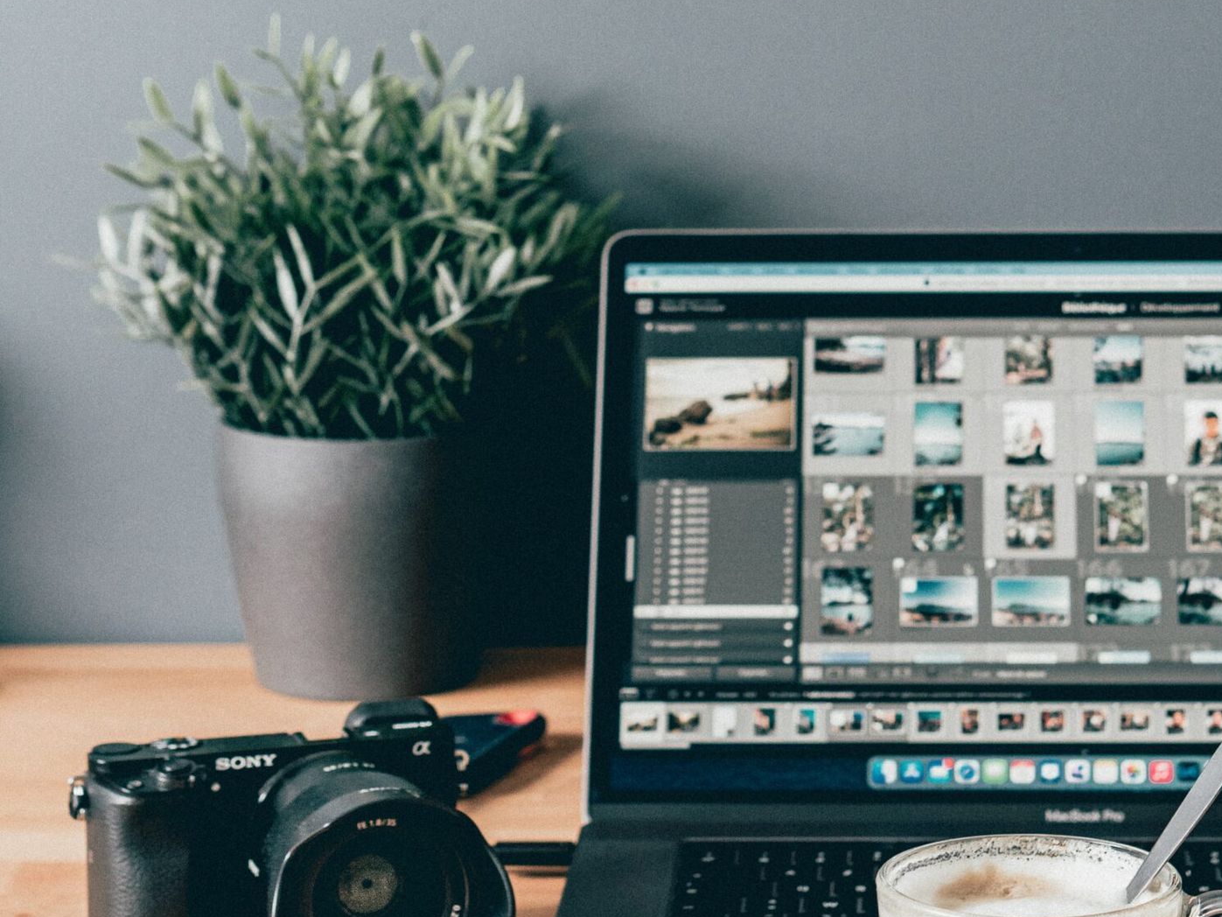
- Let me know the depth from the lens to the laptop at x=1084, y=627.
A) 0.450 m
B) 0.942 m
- B
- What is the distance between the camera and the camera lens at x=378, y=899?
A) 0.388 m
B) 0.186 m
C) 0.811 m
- C
